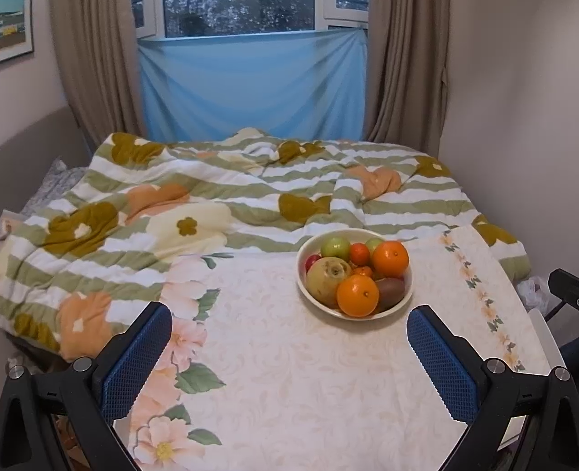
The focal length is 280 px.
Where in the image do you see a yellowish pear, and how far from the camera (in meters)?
(329, 278), 0.393 meters

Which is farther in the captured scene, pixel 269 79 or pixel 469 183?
pixel 269 79

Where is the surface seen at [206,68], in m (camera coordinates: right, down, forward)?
(-0.467, -0.925, 1.310)

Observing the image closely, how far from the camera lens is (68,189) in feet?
3.07

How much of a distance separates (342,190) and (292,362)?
68.3 centimetres

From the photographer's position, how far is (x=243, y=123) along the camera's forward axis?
1.54 meters

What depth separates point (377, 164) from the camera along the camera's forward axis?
1.20m

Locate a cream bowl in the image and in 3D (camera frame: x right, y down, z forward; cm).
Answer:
(402, 302), at (16.8, 10.1, 38.7)

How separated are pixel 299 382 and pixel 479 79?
1365 millimetres

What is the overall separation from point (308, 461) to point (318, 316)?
0.22 metres

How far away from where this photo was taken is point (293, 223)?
2.878ft

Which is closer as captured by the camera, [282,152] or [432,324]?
[432,324]

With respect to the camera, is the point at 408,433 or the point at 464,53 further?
the point at 464,53

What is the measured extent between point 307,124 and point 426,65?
0.79 metres

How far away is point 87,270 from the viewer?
0.71m

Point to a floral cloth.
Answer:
(293, 392)

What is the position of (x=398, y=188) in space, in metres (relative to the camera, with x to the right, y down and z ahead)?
(0.429, -0.184, 1.038)

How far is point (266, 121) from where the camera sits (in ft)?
5.05

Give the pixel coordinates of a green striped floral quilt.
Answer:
(225,202)

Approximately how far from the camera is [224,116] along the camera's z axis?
1.50 meters

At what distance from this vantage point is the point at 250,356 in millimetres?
364
